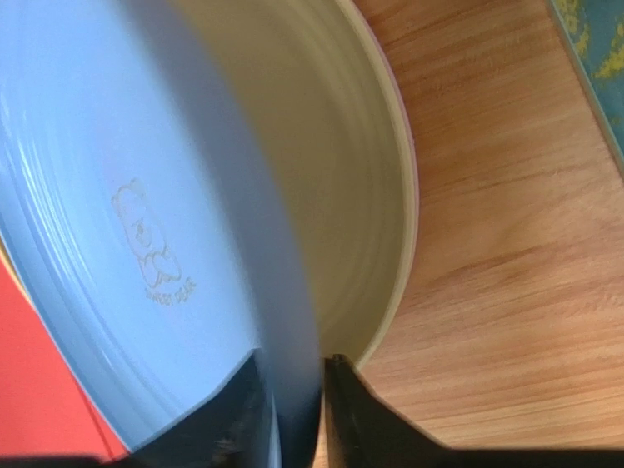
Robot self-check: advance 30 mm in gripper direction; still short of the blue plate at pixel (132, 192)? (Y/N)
Y
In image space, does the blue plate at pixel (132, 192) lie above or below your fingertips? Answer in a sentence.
In the photo, the blue plate at pixel (132, 192) is above the fingertips.
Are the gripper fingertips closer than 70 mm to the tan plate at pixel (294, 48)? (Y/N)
N
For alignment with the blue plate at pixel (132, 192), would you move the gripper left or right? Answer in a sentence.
I'd say left.
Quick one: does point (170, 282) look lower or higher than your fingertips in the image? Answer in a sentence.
In the image, point (170, 282) appears higher than the fingertips.
